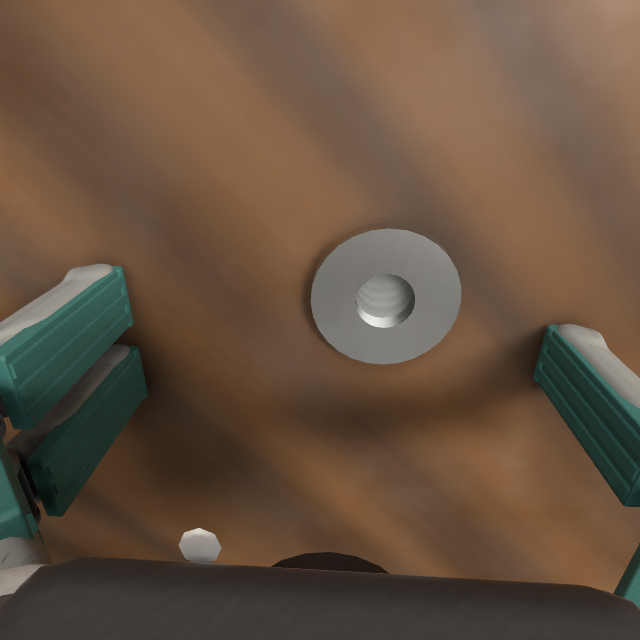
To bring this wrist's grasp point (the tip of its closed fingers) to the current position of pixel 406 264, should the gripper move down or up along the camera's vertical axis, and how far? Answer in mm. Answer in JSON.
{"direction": "up", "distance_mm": 21}

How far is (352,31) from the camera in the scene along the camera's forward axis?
0.318 ft

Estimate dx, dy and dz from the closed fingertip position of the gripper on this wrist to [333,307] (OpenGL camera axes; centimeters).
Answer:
(-0.1, 1.0, 1.1)

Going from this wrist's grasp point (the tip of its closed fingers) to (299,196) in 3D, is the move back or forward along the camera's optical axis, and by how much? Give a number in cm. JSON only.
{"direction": "back", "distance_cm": 1.9}

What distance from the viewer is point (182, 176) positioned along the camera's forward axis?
0.11 m

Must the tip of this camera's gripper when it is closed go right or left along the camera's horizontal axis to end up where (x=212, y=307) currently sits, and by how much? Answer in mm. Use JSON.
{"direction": "left", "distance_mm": 36}

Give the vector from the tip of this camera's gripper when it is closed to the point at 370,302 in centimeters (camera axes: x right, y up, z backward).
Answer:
(1.0, 1.2, 0.6)

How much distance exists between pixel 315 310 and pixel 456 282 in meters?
0.04

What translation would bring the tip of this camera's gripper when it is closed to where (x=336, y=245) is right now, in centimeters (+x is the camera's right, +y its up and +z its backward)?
(0.0, 2.6, 1.8)

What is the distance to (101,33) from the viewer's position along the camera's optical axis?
99 mm

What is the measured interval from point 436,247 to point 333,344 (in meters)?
0.04

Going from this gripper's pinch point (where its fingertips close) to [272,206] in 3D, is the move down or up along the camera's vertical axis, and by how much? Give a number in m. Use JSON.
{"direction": "up", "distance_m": 0.036}

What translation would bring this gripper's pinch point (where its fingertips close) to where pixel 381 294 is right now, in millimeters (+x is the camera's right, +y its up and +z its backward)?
(13, 14, 7)

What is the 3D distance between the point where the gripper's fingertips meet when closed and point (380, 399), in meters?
0.03

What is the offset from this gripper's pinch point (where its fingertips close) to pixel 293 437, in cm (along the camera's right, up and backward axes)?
(-1.3, -3.3, -1.9)

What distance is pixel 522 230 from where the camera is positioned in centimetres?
11.5

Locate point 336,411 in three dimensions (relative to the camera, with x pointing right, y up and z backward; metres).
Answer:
(0.005, -0.030, -0.145)

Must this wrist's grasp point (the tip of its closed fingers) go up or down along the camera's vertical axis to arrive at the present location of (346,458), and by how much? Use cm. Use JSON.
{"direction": "down", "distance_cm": 4.1}

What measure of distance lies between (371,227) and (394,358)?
0.04 meters

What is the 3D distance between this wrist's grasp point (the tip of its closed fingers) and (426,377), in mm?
31
